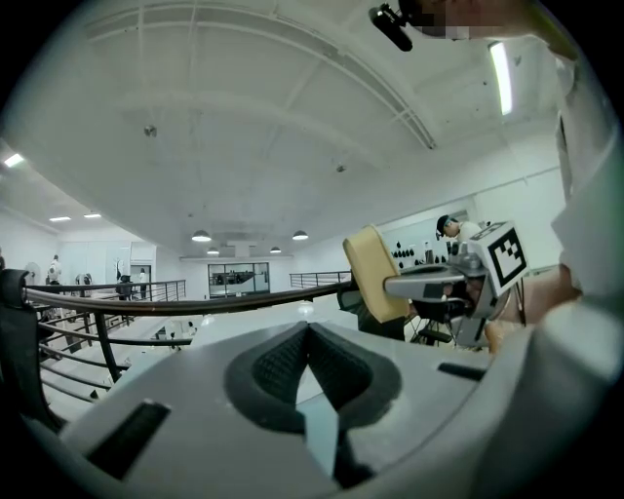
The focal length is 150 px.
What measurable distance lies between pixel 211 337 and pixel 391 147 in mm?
4009

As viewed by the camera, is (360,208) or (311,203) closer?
(360,208)

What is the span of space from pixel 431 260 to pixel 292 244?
5489 mm

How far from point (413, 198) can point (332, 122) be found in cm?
240.0

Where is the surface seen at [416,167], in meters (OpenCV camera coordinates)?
(2.431, -1.912, 2.709)

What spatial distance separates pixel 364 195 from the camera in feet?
13.146

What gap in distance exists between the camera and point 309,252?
6.485m

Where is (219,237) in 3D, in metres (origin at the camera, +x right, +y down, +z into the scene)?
(-3.964, -0.532, 5.747)

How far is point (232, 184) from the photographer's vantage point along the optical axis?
11.286 feet

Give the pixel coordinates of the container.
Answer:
(375, 273)

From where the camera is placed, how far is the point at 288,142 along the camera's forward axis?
2508 mm

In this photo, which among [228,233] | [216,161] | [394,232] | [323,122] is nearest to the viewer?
[323,122]

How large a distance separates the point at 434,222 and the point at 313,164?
13.047 ft

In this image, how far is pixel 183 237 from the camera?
4.799 m

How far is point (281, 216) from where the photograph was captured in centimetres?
553.7

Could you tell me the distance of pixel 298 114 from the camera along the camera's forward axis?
1.901 m

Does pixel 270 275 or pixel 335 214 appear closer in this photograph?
pixel 335 214

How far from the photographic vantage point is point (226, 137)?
2.091 meters
